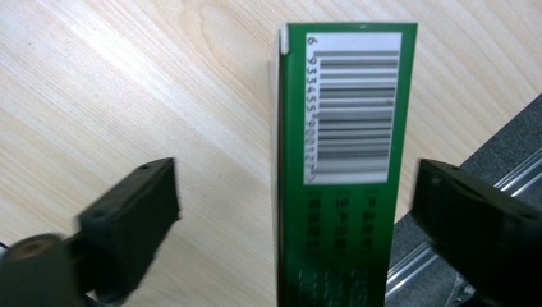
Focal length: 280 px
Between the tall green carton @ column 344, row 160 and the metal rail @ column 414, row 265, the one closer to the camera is the tall green carton.
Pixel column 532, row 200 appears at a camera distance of 925 millimetres.
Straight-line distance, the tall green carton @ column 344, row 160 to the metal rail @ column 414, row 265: 1175 millimetres.
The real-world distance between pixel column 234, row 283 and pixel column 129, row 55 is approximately 199 millimetres.
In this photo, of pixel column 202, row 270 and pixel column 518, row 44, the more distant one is pixel column 202, row 270.
